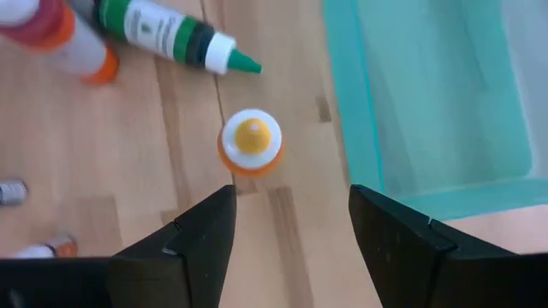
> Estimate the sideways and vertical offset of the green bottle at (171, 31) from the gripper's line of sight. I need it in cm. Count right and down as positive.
[-8.0, -6.7]
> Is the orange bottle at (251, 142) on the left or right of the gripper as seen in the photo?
left
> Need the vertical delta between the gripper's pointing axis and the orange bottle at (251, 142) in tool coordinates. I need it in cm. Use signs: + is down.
-1.8
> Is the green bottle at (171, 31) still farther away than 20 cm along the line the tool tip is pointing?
No
